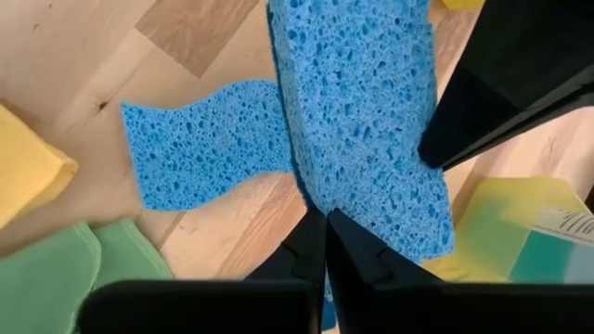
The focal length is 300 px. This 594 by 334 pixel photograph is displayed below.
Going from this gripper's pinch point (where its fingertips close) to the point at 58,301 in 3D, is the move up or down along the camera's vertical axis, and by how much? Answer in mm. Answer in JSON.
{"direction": "down", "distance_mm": 54}

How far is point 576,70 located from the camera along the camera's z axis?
0.286 ft

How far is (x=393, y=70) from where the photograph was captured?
0.353 feet

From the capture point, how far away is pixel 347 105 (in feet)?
0.34

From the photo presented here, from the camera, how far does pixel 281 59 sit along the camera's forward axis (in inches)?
3.99

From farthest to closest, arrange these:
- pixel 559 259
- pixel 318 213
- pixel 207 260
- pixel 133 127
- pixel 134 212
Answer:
1. pixel 559 259
2. pixel 207 260
3. pixel 134 212
4. pixel 133 127
5. pixel 318 213

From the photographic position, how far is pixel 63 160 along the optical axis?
159mm

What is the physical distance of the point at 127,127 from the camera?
0.17 metres

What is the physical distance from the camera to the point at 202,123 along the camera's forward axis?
18.6cm

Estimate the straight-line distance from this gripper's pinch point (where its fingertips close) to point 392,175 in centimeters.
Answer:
3.0

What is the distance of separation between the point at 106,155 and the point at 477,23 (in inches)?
7.83

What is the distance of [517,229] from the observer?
0.874ft

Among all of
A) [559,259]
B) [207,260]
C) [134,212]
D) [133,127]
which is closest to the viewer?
[133,127]

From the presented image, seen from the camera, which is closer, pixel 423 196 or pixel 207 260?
pixel 423 196

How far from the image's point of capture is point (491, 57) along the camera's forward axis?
0.10 metres

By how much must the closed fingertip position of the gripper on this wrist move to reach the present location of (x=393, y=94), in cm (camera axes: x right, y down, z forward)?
(2.4, -4.6, 0.0)

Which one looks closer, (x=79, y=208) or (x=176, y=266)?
(x=79, y=208)

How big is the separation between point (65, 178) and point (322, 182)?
15.0cm

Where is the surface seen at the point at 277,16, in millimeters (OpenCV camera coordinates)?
(-7, -50, 98)

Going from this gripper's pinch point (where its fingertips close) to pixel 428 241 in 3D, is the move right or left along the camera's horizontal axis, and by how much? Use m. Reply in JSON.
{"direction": "right", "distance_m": 0.041}

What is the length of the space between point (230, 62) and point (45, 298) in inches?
6.85

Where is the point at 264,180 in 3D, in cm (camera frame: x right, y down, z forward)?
(-2.4, 0.9, 22.6)

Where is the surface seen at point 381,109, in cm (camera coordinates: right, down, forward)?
(3.0, -2.1, 10.9)

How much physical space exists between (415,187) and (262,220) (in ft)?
0.45

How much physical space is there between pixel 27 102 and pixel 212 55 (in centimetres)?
10.5

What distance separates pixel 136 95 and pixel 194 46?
0.05m

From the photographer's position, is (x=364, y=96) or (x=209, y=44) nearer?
(x=364, y=96)
